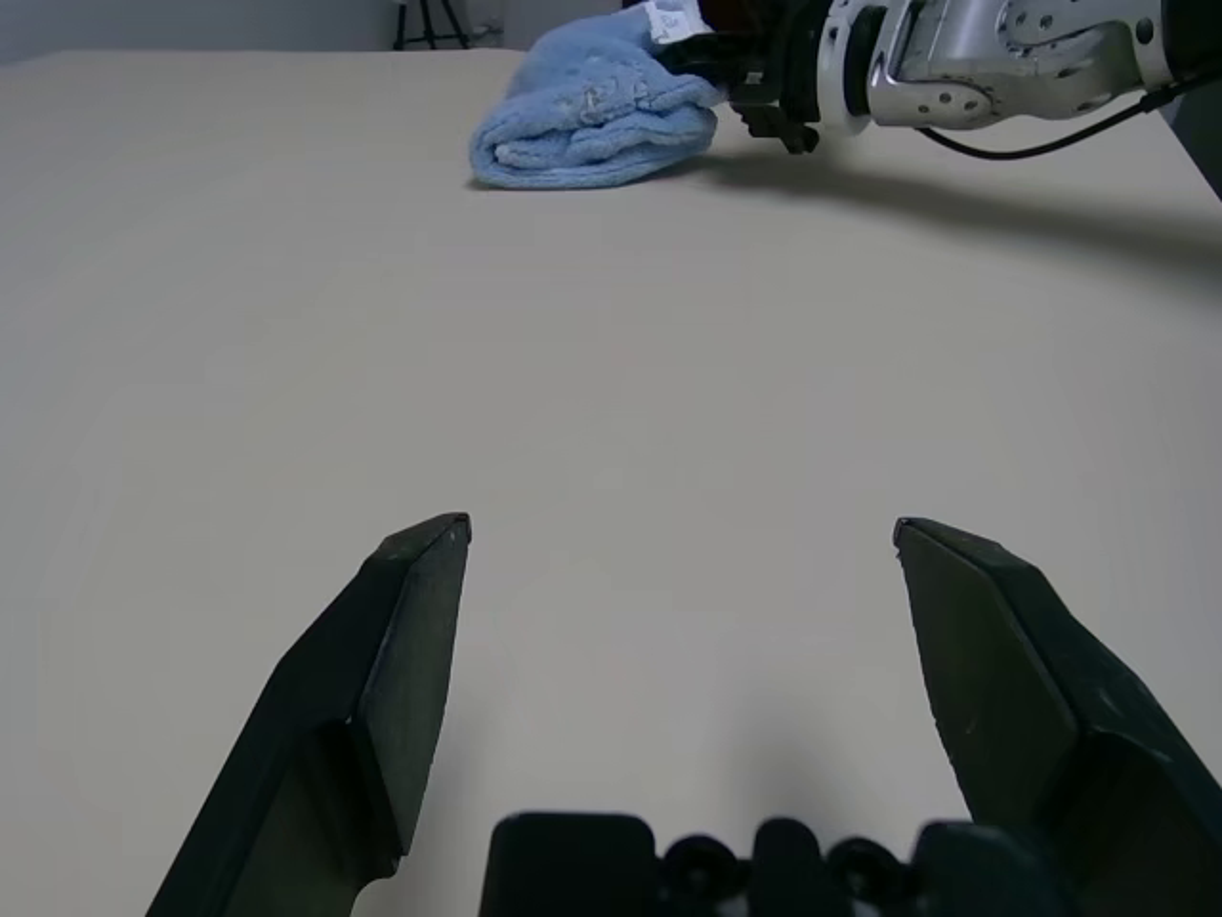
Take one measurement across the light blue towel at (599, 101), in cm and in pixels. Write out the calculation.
Physical size ≈ 12.7 cm
Edge pixels: (470, 149), (676, 74)
Size in pixels = √((676 − 470)² + (149 − 74)²) = 219 px
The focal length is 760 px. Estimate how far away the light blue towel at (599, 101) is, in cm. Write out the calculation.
Depth = focal length × physical size ÷ size in pixels = 760 × 12.7 ÷ 219 = 44.1 cm
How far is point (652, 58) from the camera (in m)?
0.437
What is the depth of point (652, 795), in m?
0.170
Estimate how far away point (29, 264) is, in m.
0.406
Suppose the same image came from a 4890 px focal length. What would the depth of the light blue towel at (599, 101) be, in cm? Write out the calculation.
Depth = focal length × physical size ÷ size in pixels = 4890 × 12.7 ÷ 219 = 283.6 cm
